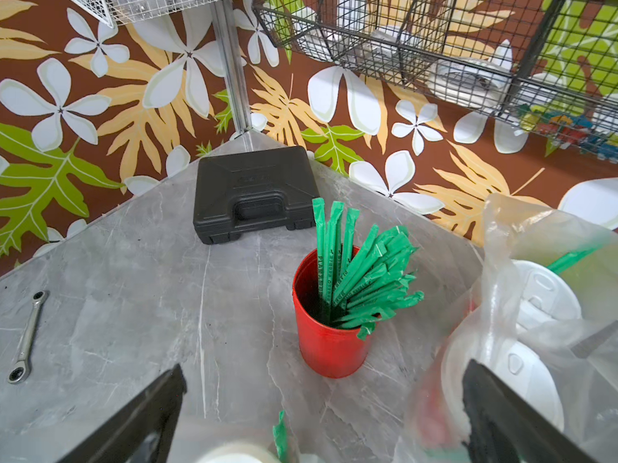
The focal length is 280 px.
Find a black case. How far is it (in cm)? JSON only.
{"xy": [257, 191], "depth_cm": 52.6}
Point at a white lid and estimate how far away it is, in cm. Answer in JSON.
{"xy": [240, 458], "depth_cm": 18.7}
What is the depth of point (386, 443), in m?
0.34
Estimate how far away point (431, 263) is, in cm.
50.9
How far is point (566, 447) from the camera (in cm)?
6.4
